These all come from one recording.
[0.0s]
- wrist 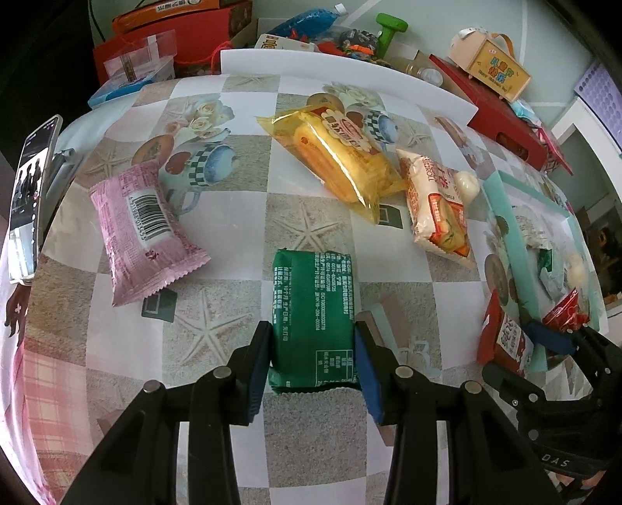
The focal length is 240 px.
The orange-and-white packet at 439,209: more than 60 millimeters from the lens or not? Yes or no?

Yes.

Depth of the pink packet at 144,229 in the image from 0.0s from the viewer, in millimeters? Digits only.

105

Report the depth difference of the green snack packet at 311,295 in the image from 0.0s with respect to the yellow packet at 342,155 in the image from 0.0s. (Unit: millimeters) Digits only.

-23

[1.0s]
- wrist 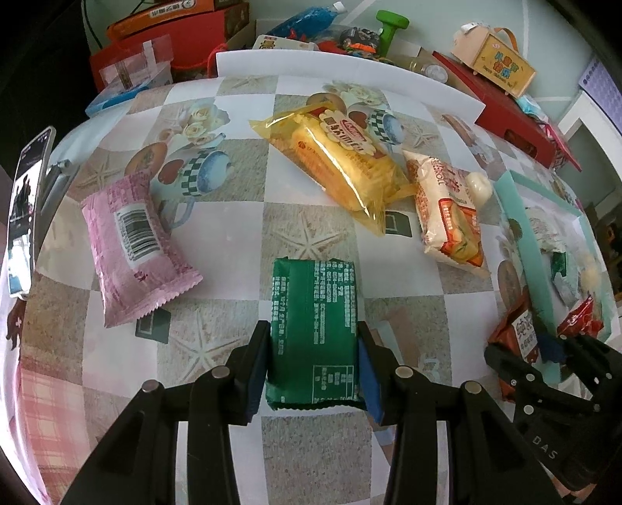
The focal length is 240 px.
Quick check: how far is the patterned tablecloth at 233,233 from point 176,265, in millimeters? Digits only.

44

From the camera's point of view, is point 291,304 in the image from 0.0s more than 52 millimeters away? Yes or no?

Yes.

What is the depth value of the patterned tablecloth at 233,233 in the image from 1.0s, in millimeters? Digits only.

142

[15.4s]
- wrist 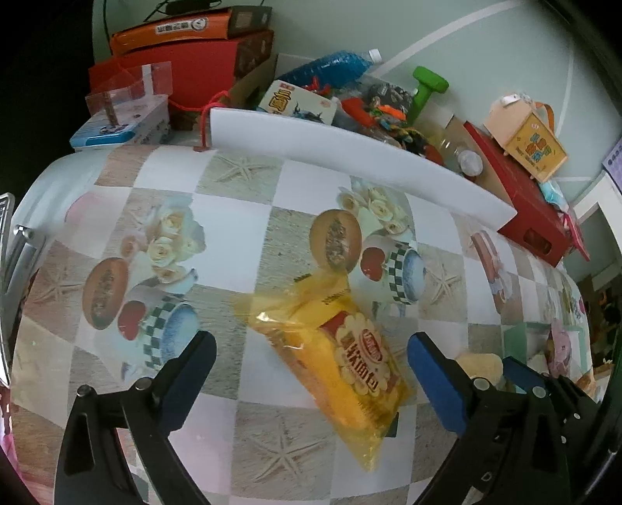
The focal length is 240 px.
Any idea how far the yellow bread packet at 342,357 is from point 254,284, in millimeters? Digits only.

78

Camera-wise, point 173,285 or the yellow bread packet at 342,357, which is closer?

yellow bread packet at 342,357

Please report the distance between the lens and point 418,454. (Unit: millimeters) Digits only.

119

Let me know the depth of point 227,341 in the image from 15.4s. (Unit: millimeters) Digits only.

131

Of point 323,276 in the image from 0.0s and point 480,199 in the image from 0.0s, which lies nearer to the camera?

point 323,276 in the image from 0.0s

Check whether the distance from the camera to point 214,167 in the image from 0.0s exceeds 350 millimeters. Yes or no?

No.

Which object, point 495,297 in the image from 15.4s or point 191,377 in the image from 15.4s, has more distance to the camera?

point 495,297 in the image from 15.4s

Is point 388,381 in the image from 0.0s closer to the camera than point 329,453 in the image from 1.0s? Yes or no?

Yes.

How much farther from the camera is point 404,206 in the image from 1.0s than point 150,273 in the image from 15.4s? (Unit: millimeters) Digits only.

35

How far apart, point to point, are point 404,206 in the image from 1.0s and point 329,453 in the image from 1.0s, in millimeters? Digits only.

175

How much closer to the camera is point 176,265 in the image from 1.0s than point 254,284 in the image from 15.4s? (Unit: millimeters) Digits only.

39

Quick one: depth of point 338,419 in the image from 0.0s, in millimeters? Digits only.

119

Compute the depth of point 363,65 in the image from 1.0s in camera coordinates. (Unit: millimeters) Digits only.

218

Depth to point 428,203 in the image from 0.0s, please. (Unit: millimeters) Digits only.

149

